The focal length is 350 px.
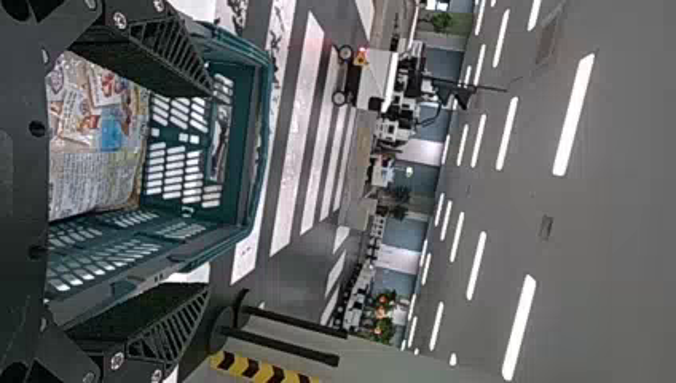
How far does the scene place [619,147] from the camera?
272.3 cm

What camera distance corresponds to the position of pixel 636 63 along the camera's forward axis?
272.5 cm

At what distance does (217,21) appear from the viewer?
1.743m

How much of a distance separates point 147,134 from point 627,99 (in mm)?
3518

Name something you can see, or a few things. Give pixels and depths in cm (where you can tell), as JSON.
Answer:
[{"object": "basket", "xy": [257, 136]}, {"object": "bag", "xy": [96, 150], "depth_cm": 30.5}]

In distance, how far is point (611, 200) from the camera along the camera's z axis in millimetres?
2676

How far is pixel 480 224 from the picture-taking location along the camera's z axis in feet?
21.416

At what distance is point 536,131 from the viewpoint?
4607 mm

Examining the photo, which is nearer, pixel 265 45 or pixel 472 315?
pixel 265 45

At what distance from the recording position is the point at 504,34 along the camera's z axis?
7.526m

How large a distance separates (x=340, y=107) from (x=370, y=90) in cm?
79.4

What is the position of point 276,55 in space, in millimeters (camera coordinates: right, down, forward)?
(-450, -986, 2519)

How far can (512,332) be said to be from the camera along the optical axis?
156.24 inches

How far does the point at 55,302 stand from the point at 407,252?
15068 millimetres

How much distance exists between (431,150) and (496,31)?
6.155 metres

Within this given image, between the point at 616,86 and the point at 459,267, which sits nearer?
the point at 616,86

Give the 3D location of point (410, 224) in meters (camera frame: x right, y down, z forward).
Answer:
(3.056, 1.451, 14.638)

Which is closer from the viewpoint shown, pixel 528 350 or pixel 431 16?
pixel 528 350
